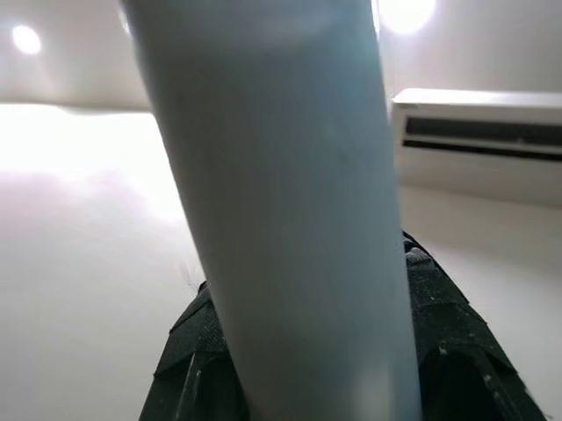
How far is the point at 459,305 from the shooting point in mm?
63

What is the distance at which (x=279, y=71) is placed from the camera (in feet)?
0.197

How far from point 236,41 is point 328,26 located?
1.6 centimetres

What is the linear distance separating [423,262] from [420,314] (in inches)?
0.52

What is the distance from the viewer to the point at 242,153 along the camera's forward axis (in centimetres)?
6.2

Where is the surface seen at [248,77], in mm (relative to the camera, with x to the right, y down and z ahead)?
(-5, -22, 60)

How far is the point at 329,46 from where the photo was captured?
6.2cm

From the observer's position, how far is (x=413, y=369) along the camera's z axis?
0.203 feet

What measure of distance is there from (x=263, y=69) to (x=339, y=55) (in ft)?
0.046

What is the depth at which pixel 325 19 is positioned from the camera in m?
0.060

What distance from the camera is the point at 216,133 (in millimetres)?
61

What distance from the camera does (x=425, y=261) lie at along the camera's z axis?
7.4 centimetres

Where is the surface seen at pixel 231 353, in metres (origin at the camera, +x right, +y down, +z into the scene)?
(-0.009, 0.026, 0.062)

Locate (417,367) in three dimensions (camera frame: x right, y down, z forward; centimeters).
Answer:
(2.4, 2.8, 6.2)

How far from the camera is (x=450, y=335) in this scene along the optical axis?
0.199 ft

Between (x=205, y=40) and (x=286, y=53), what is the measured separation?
0.045ft
